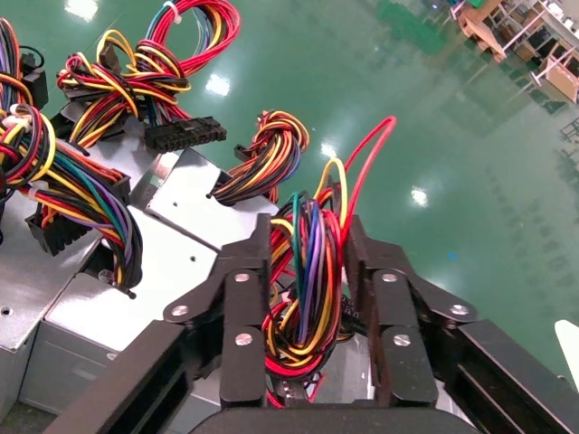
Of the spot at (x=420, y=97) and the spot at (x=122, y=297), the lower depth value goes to the spot at (x=122, y=297).
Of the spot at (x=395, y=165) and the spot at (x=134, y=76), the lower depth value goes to the spot at (x=134, y=76).
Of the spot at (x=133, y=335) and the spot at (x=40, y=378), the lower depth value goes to the spot at (x=133, y=335).
